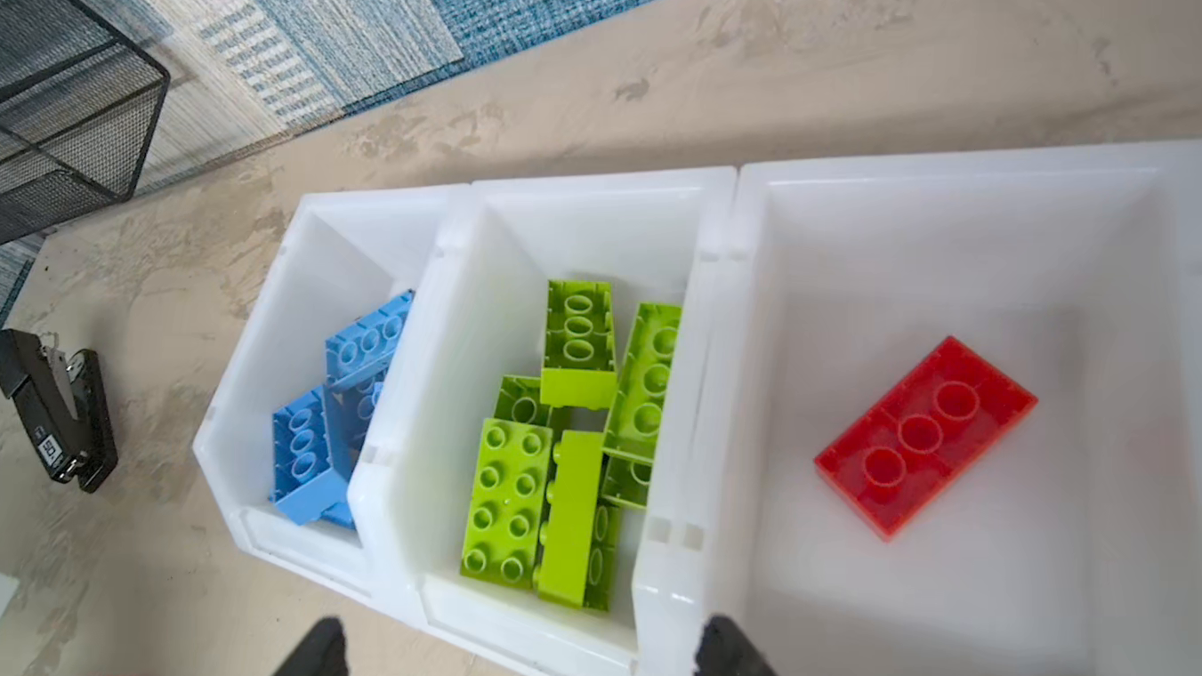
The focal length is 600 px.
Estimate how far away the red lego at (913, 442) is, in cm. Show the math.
Actual span ≈ 6.4 cm
Edges: (849, 502), (994, 368)
Span in pixels = √((994 − 849)² + (502 − 368)²) = 197 px
Distance from the camera = focal length × actual span / span in pixels = 600 × 6.4 / 197 = 19.5 cm
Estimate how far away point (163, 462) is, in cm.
43.3
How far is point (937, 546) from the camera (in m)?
0.21
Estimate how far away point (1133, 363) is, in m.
0.17
